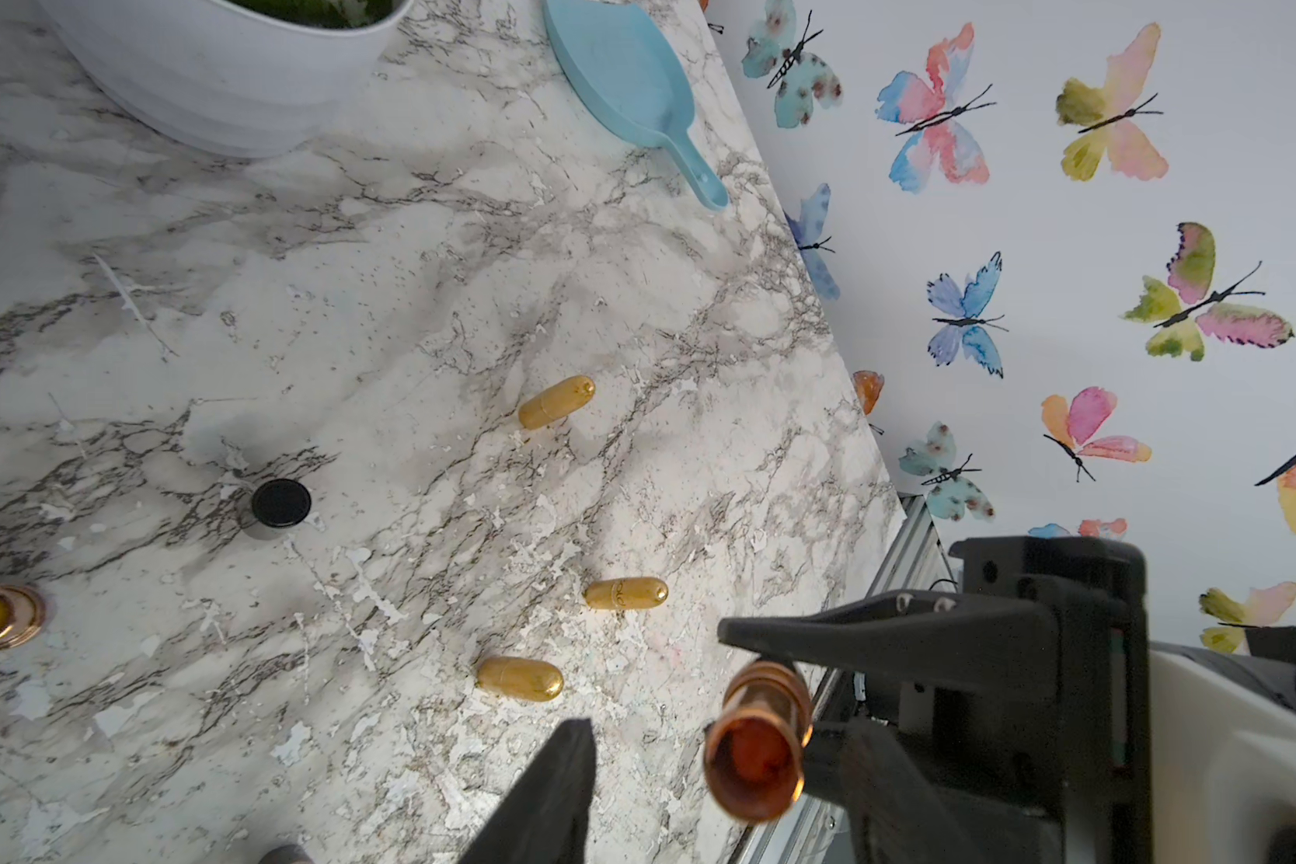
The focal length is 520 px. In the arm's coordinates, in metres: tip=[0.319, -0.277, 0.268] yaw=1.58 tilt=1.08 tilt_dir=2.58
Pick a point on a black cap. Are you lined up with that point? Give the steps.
Black cap: at (282, 498)
Spot straight below the gripper: (359, 690)
Offset right in the picture ~ -0.053 m
Offset up in the picture ~ 0.071 m
Picture right, in the arm's axes = (cos(yaw), sin(yaw)) = (cos(1.58), sin(1.58)) = (-0.009, 1.000)
Picture up, in the arm's axes = (-sin(yaw), cos(yaw)) = (-1.000, -0.009)
Move = offset right * picture right + offset up * picture up = -0.053 * (-0.009, 1.000) + 0.071 * (-1.000, -0.009) = (-0.071, -0.054) m
New position = tip + move = (0.319, -0.277) + (-0.071, -0.054) = (0.248, -0.331) m
Distance to move = sqrt((-0.071)**2 + (-0.054)**2) = 0.089 m
Lined up (within 0.02 m)? 0.089 >= 0.02, so no
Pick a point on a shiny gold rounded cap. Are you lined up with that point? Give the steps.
Shiny gold rounded cap: at (572, 391)
Spot straight below the gripper: (359, 690)
Offset right in the picture ~ 0.061 m
Offset up in the picture ~ 0.151 m
Picture right, in the arm's axes = (cos(yaw), sin(yaw)) = (cos(1.58), sin(1.58)) = (-0.009, 1.000)
Picture up, in the arm's axes = (-sin(yaw), cos(yaw)) = (-1.000, -0.009)
Move = offset right * picture right + offset up * picture up = 0.061 * (-0.009, 1.000) + 0.151 * (-1.000, -0.009) = (-0.152, 0.060) m
New position = tip + move = (0.319, -0.277) + (-0.152, 0.060) = (0.167, -0.217) m
Distance to move = sqrt((-0.152)**2 + 0.060**2) = 0.163 m
Lined up (within 0.02 m)? 0.163 >= 0.02, so no
